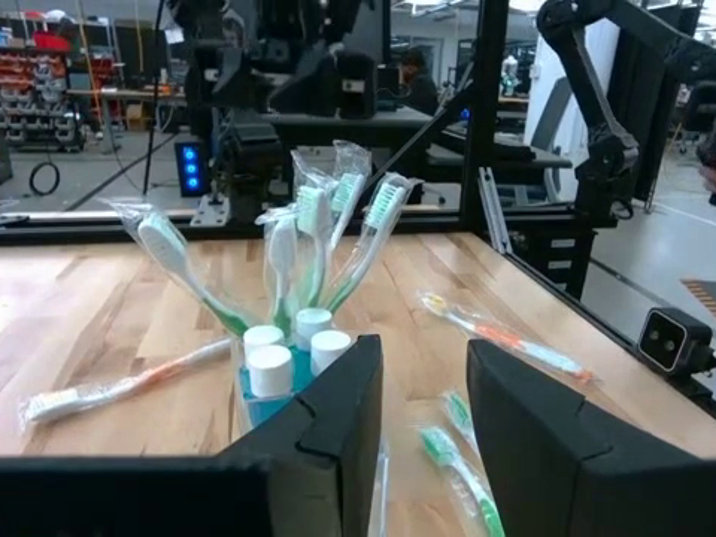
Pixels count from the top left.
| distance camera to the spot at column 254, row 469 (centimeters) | 3.6 |
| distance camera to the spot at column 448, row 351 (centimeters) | 38.7 |
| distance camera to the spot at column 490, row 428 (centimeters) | 8.8 |
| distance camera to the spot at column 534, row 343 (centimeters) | 39.5 |
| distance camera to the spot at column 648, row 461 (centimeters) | 5.5 |
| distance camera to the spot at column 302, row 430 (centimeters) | 6.6 |
